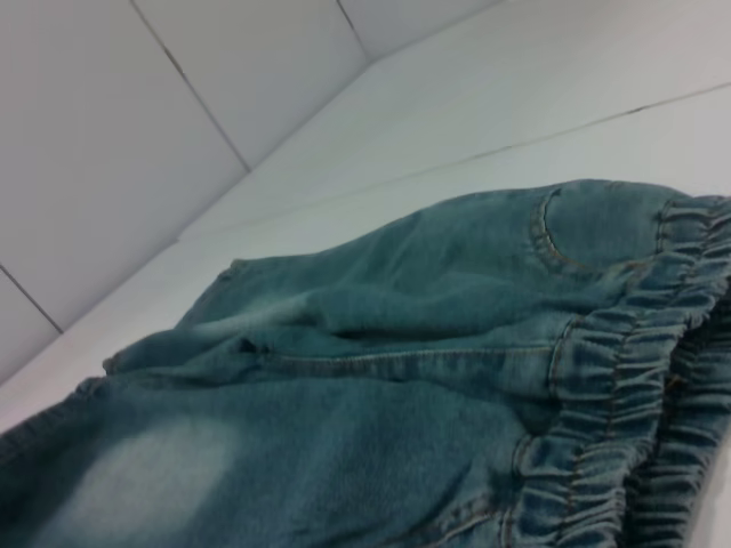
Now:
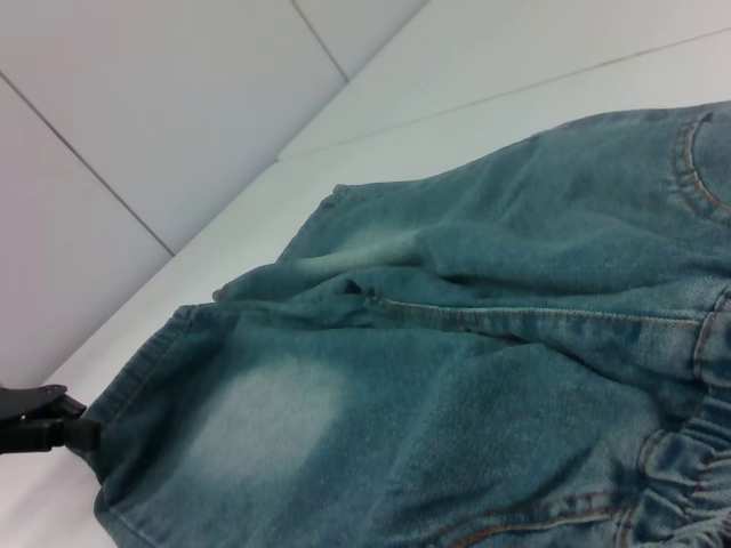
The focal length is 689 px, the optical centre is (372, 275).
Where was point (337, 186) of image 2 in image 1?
[234, 261]
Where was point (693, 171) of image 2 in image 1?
[546, 236]
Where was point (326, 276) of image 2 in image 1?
[221, 339]
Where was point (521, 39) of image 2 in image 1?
[406, 136]
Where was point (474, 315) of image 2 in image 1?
[362, 362]
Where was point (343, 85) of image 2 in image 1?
[244, 174]
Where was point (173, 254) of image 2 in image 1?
[61, 331]
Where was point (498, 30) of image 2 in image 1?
[387, 129]
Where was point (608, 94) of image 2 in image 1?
[479, 180]
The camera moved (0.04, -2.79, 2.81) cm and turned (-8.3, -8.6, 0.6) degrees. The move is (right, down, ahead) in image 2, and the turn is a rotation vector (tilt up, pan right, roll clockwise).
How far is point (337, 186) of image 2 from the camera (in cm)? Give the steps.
In image 1: (234, 261)
Lens distortion: small
Without the rotation = (234, 261) rotated by (8.3, 8.6, -0.6) degrees = (338, 162)
Shift in y = 162 - 186 = -24 px
Pixels from centre = 162 - 275 = -113 px
Depth = (focal length * move down - pixels from centre * move ahead) / shift = (689 * (-2.79) - (-113) * 2.81) / (-24) = (-1922.31 - (-317.53)) / (-24) = -1604.78 / (-24) = 66.9 cm
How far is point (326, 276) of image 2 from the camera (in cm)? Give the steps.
In image 1: (221, 339)
Lens distortion: small
Without the rotation = (221, 339) rotated by (8.3, 8.6, -0.6) degrees = (327, 240)
Shift in y = 240 - 276 = -36 px
Pixels from centre = 240 - 275 = -35 px
Depth = (focal length * move down - pixels from centre * move ahead) / shift = (689 * (-2.79) - (-35) * 2.81) / (-36) = (-1922.31 - (-98.35)) / (-36) = -1823.96 / (-36) = 50.7 cm
